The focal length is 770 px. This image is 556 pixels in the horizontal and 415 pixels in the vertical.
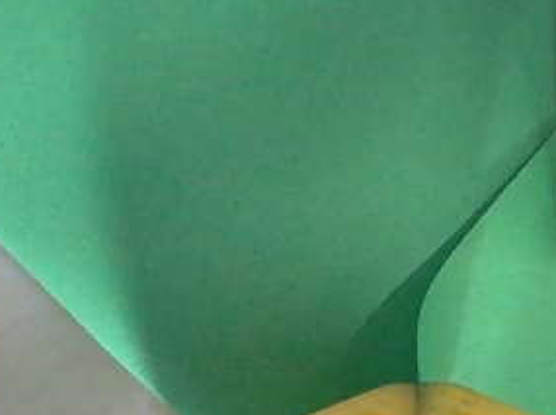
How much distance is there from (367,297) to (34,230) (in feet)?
0.129

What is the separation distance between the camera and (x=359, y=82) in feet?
0.321

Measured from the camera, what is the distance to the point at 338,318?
0.096 metres

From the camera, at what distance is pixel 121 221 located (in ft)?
0.301

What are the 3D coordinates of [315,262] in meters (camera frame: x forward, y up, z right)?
(0.096, -0.007, 0.005)

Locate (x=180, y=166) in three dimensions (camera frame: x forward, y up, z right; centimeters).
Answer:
(9.3, 0.5, -1.1)

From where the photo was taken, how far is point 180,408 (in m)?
0.093

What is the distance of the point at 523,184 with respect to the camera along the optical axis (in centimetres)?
10.3

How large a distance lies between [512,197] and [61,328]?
5.8 centimetres

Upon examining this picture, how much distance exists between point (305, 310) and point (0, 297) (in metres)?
0.033

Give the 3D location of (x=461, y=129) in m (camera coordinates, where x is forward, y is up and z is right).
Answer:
(0.101, 0.010, 0.025)

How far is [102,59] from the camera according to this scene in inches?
3.60

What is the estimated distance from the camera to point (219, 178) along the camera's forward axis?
9.4 cm

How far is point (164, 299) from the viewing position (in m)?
0.093

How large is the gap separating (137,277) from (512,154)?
0.168 feet

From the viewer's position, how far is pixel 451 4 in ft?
0.331
